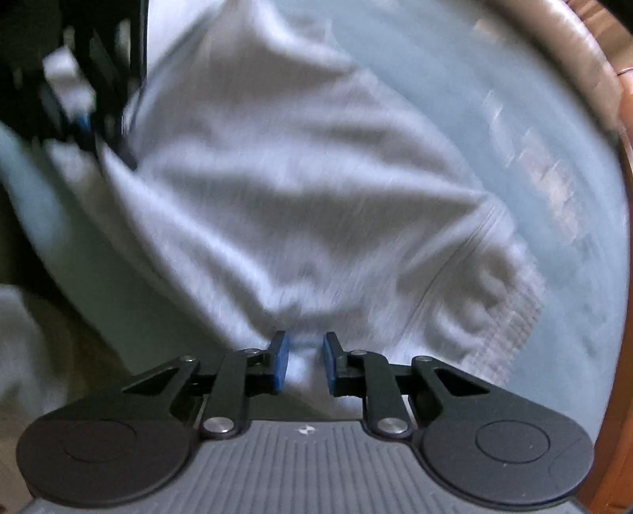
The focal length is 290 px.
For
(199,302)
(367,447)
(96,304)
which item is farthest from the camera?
(96,304)

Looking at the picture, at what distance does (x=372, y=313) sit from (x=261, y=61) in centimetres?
20.5

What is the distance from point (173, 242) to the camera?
0.147 metres

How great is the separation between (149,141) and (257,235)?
0.123 meters

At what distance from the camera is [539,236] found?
25.0cm

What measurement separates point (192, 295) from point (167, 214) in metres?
0.049

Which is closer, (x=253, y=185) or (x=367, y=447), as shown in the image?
(x=367, y=447)

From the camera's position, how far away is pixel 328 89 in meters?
0.173

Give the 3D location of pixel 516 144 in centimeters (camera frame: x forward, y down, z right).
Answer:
(27.5, -16.1, 26.4)

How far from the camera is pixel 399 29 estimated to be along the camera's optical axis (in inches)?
11.01

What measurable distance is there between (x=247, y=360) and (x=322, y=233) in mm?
92

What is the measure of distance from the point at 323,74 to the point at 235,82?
2.74 inches

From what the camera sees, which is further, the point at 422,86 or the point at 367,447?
the point at 422,86

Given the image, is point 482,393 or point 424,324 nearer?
point 482,393

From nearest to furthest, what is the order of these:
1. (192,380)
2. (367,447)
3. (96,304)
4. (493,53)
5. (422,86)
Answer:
(367,447) → (192,380) → (96,304) → (422,86) → (493,53)

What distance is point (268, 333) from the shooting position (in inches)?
6.05

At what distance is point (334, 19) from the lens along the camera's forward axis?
0.845 feet

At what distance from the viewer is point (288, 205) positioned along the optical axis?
16.1cm

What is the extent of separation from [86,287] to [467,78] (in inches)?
18.57

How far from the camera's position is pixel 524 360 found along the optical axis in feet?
0.709

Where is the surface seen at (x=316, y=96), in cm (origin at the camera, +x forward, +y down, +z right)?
(17.2, -11.9, 0.7)

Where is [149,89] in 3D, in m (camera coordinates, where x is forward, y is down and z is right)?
(0.199, -0.165, -0.141)

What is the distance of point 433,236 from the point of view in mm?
162
